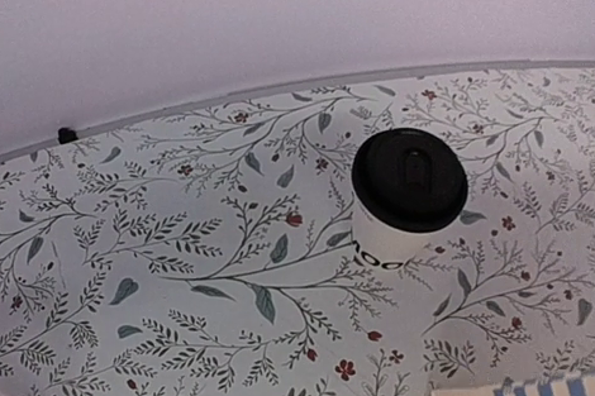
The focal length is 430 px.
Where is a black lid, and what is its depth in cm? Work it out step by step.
Location: (409, 180)
Edge pixels: (368, 138), (451, 221)
Apparent size = sqrt((451 - 368)^2 + (221 - 138)^2) = 117 px
Real size: about 8.5 cm
Depth = focal length * real size / apparent size = 430 * 8.5 / 117 = 31.2 cm
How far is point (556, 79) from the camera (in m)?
0.518
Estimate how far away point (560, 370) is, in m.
0.332
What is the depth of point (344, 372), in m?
0.345
